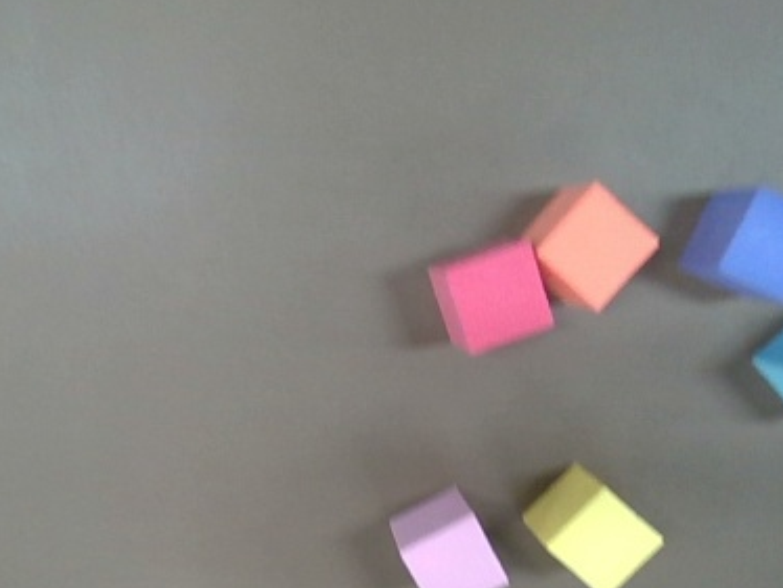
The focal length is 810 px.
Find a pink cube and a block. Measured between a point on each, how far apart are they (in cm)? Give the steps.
Pink cube: pixel (490, 291), depth: about 54.5 cm
Block: pixel (585, 526), depth: about 58.0 cm
Offset across the image: about 18.1 cm
Depth offset = 58.0 - 54.5 = 3.5 cm
Distance = sqrt(offset across the image^2 + depth offset^2) = sqrt(18.1^2 + 3.5^2) = 18.4 cm
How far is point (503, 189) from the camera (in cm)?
59.2
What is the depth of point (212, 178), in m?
0.59
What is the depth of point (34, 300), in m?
0.61
